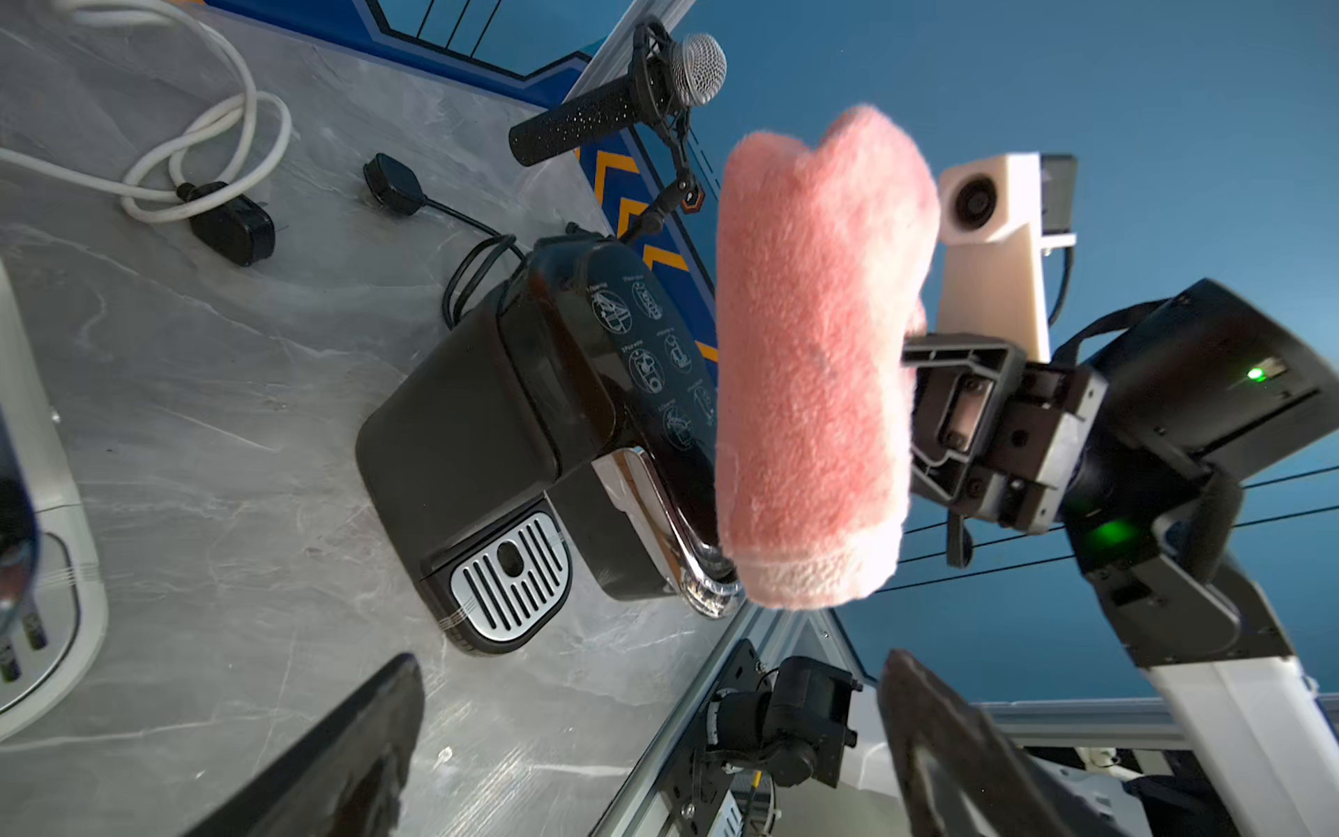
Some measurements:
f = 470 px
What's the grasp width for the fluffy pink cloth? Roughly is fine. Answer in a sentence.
It measures about 5 centimetres.
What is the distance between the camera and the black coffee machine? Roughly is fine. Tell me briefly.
Roughly 23 centimetres from the viewpoint.
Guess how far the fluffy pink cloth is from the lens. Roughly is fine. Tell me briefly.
Depth: 13 centimetres.
